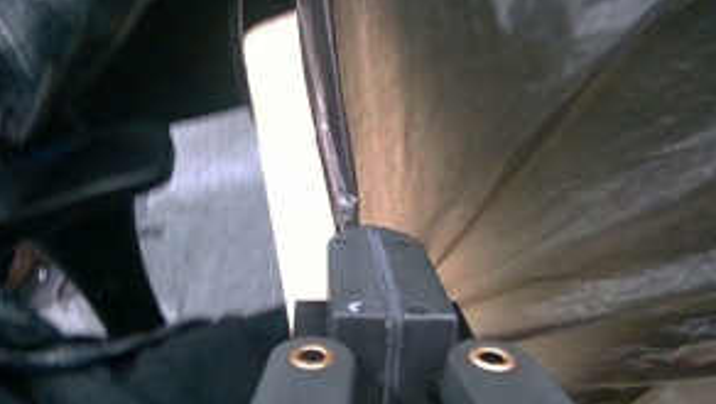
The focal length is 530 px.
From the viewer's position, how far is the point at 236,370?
1.180ft

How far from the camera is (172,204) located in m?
1.437

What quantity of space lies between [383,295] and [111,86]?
4.438 feet

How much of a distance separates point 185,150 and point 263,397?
5.345 feet

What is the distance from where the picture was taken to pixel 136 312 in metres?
0.533

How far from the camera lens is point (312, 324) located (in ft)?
0.307

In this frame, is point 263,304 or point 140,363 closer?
point 140,363

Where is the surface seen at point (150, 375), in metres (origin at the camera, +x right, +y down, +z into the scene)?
(-0.149, 0.125, 0.366)

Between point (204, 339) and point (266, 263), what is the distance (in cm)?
83.7

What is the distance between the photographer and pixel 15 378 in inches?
12.73

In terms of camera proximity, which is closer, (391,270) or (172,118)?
(391,270)

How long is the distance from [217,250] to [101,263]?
0.809m

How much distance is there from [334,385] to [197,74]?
132.2 centimetres

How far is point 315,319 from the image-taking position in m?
0.094

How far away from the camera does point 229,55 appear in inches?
49.96

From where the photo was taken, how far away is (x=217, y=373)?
35.9 centimetres

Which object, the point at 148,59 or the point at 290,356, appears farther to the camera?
the point at 148,59

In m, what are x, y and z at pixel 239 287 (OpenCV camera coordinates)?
(-0.269, 0.194, 1.178)

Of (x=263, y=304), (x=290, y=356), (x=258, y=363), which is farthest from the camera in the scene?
(x=263, y=304)

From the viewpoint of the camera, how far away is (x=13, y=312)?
0.360m

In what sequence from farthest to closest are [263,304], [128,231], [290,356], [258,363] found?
[263,304] > [128,231] > [258,363] > [290,356]

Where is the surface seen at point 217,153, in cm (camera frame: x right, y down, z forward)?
(-41.7, -14.4, 155.3)

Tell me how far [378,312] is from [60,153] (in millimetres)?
451
